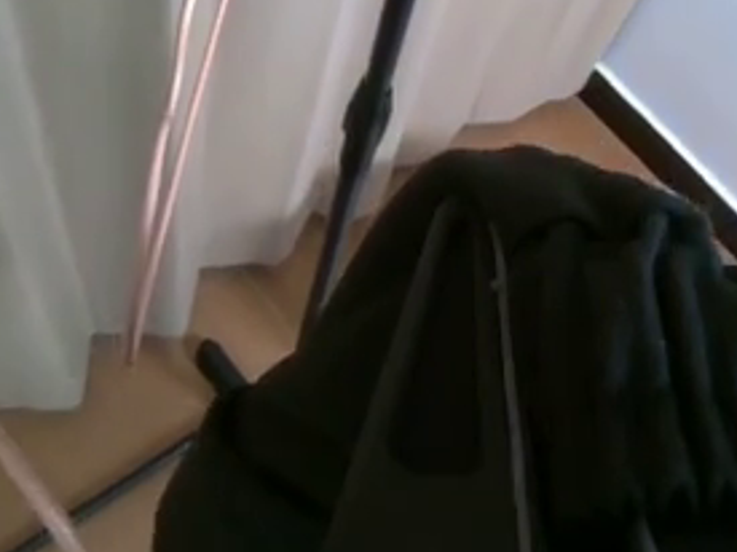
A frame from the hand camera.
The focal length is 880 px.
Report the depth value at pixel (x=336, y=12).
around 97.1 centimeters

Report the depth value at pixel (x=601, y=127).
around 180.5 centimeters

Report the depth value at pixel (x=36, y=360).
around 114.4 centimeters

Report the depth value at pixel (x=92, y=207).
around 105.5 centimeters

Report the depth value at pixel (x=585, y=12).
around 148.1 centimeters

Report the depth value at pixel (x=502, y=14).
around 127.0 centimeters

